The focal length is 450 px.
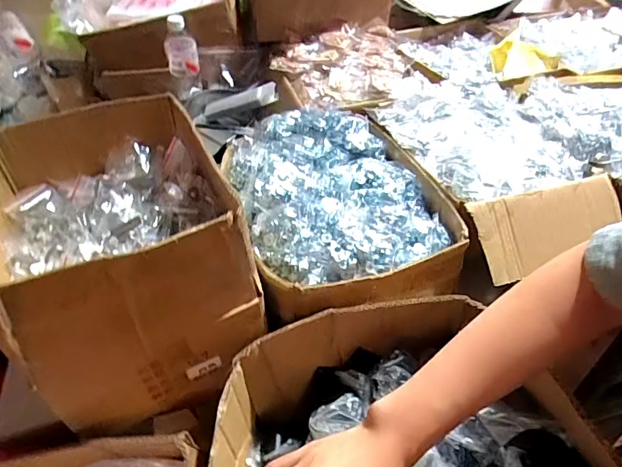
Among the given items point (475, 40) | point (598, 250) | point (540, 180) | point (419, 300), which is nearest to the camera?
point (598, 250)

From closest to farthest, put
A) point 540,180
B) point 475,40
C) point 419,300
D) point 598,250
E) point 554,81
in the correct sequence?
point 598,250 < point 419,300 < point 540,180 < point 554,81 < point 475,40

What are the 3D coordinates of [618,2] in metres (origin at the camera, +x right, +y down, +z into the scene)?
(0.836, -0.627, 1.202)

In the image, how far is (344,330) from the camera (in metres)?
0.546

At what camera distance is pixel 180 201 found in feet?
1.811

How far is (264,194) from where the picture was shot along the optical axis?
1.931ft

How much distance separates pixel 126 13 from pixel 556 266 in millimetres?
948

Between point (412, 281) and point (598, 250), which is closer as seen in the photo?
point (598, 250)

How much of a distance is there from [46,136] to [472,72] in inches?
34.83

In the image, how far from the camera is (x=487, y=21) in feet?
3.715

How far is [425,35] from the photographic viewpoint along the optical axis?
107.9 centimetres

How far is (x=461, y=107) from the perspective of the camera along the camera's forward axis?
796mm

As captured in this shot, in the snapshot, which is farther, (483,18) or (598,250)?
(483,18)

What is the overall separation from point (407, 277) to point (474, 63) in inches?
28.37

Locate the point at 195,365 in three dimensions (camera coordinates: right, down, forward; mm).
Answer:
(-132, 151, 521)

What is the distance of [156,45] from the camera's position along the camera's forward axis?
36.04 inches

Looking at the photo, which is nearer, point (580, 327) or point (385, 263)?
point (580, 327)

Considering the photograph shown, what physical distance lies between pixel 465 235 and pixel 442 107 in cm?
30.2

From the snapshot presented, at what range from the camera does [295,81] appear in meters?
0.872

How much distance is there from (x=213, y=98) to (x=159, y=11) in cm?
23.4

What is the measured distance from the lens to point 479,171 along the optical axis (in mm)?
653

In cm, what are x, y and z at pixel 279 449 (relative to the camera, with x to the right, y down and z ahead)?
(-3.8, 26.8, 56.2)

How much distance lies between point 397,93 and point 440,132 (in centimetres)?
14.4
